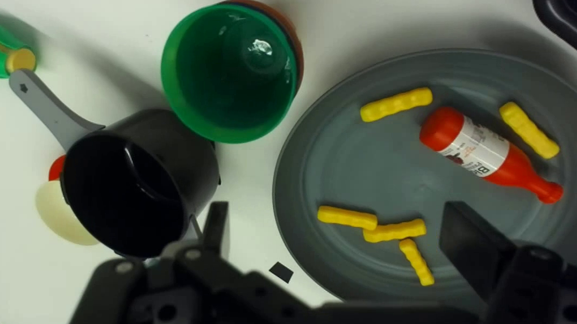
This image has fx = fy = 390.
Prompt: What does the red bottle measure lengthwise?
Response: Probably 108 millimeters.

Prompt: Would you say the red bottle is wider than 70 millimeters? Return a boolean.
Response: False

